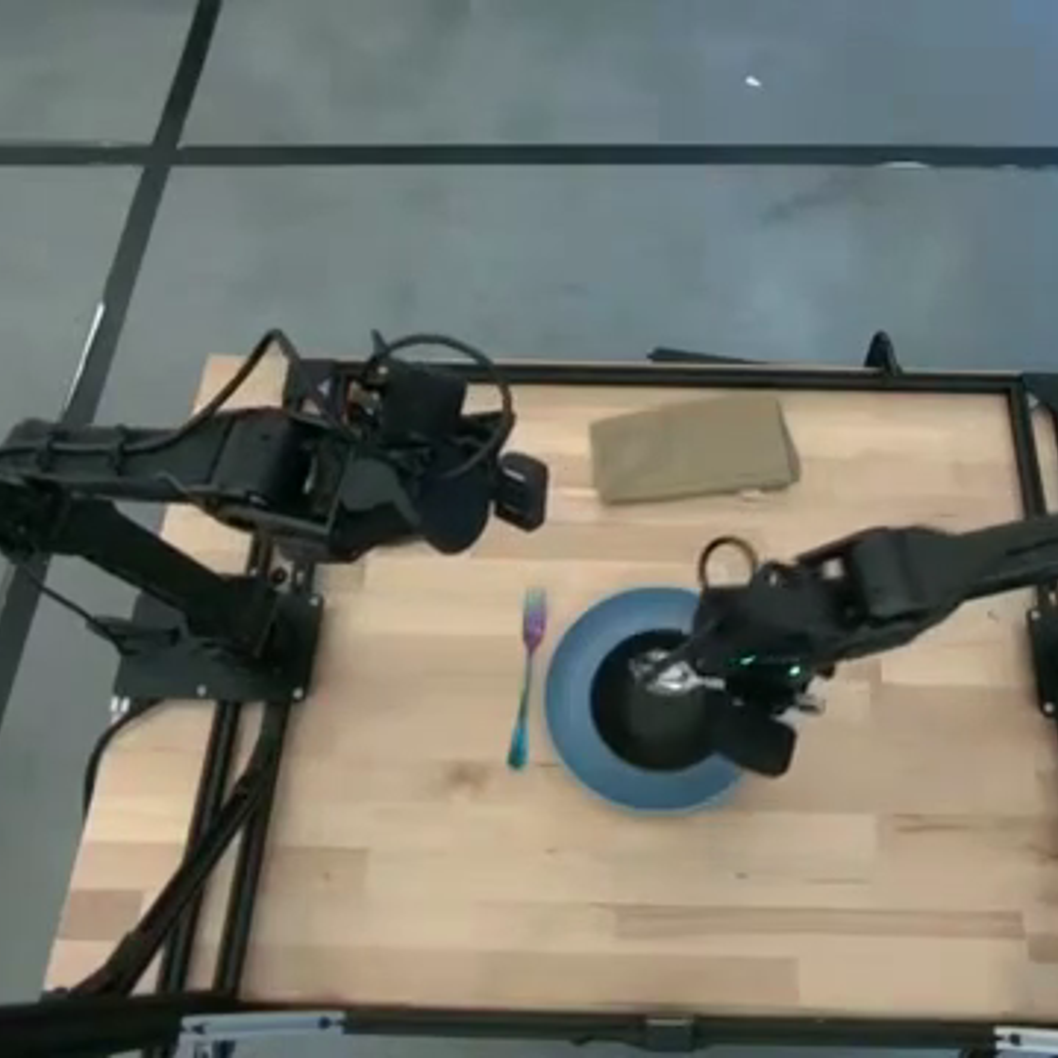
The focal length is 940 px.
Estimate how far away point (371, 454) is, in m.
0.662
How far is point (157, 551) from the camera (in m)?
0.811
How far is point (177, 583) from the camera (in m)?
0.835
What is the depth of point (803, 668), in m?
0.735
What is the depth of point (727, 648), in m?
0.665
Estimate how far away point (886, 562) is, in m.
0.637
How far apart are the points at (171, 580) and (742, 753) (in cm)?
52.2
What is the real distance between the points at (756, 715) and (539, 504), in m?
0.245
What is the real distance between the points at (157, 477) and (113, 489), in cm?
4.9
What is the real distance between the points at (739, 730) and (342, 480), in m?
0.356
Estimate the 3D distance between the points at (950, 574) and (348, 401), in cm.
46.3
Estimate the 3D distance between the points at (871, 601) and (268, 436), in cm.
40.4
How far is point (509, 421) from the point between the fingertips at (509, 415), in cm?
1.6
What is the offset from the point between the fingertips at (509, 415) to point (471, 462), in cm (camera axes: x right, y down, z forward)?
-1.6, 4.5, -7.9
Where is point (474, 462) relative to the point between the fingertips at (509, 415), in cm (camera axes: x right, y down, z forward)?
-1.3, 4.5, -8.1
